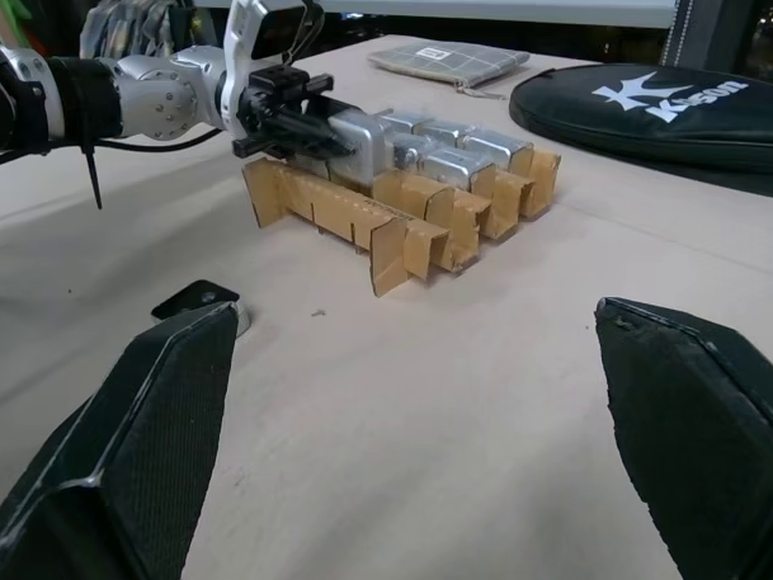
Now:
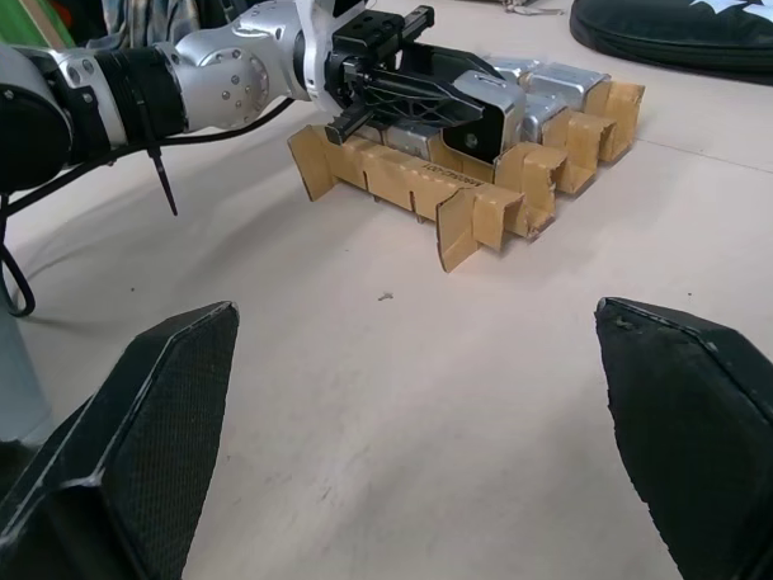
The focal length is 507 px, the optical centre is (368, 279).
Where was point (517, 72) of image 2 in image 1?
[455, 134]
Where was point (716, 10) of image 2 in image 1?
[625, 108]
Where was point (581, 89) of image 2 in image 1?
[508, 152]
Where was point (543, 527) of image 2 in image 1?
[439, 515]
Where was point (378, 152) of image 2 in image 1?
[325, 187]
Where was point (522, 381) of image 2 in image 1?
[434, 391]
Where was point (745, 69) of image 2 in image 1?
[646, 157]
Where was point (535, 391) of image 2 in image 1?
[444, 400]
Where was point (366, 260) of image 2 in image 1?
[303, 281]
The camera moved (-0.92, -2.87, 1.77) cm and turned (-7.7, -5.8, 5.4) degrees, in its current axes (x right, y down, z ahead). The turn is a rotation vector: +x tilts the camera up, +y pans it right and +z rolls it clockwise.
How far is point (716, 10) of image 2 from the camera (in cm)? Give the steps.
Match in image 1: (625, 108)
Lens distortion: small
Corrected for the turn = (625, 108) rotated by (7.7, 5.8, -5.4) degrees = (689, -15)
Shift in x = 689 - 716 = -27 px
Pixels from centre = 689 - 368 = 321 px
Depth = (focal length * move right - pixels from centre * move ahead) / shift = (507 * (-0.92) - 321 * 1.77) / (-27) = (-466.44 - 568.17) / (-27) = -1034.61 / (-27) = 38.3 cm
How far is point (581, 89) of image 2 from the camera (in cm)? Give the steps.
Match in image 1: (508, 152)
Lens distortion: small
Corrected for the turn = (508, 152) rotated by (7.7, 5.8, -5.4) degrees = (556, 54)
Shift in y = 54 - 89 = -35 px
Pixels from centre = 54 - 279 = -225 px
Depth = (focal length * move down - pixels from centre * move ahead) / shift = (507 * (-2.87) - (-225) * 1.77) / (-35) = (-1455.09 - (-398.25)) / (-35) = -1056.84 / (-35) = 30.2 cm
